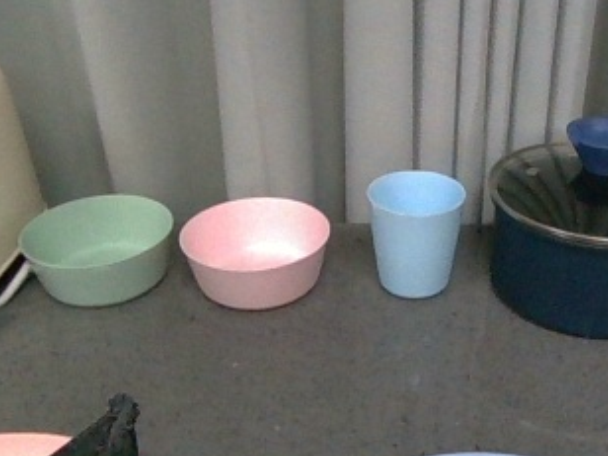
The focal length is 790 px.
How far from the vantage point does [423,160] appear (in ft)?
2.252

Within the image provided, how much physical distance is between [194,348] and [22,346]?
0.405 feet

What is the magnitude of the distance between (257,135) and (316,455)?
12.27 inches

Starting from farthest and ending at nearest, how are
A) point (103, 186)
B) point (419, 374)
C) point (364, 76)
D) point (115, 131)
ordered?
point (103, 186) → point (115, 131) → point (364, 76) → point (419, 374)

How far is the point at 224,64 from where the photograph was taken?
66.8 cm

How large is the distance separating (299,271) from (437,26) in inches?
8.77

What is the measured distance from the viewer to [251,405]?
1.680 ft

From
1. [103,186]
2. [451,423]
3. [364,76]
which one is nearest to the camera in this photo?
[451,423]

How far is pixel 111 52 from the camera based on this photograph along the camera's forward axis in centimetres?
66.2

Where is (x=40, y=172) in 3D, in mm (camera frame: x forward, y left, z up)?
(755, 240, 50)

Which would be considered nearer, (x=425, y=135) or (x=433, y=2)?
(x=433, y=2)

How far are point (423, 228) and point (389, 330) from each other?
0.261 ft

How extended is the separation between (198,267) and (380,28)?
0.235 meters

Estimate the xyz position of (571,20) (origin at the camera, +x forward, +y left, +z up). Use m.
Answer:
(0.610, -0.212, 0.165)

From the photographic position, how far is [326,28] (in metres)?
0.676

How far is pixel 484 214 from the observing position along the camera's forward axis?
2.283ft

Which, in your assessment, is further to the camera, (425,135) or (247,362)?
(425,135)

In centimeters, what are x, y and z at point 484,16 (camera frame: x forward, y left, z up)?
(61.2, -14.2, 16.6)

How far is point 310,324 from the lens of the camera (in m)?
0.588

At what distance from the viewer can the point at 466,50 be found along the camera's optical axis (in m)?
0.627

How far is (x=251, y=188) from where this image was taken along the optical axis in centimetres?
71.9

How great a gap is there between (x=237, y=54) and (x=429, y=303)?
255 mm
